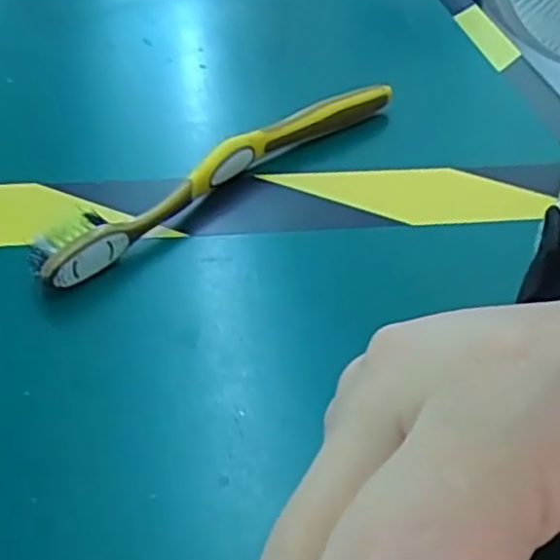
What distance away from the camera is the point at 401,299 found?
23.1 centimetres

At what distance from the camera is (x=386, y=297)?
0.232 metres

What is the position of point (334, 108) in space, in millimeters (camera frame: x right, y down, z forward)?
(23, -71, 310)

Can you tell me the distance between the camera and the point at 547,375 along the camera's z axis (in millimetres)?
93

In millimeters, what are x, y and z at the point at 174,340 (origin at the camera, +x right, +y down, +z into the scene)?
(-30, 18, 214)

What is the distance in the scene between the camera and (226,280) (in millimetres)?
239

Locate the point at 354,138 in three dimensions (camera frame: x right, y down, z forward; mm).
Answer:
(33, -62, 328)

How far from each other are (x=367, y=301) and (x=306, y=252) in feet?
0.111

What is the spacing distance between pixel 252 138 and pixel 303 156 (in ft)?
0.105

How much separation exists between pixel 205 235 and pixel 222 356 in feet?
0.203

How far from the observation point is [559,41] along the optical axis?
0.711 m

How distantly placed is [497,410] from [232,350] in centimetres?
12.7

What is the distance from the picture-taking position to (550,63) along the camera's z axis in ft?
2.375

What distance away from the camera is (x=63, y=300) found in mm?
227

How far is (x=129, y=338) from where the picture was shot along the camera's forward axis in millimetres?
214

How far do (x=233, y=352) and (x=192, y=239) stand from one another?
2.31 inches

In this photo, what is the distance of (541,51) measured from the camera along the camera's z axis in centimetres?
71.7
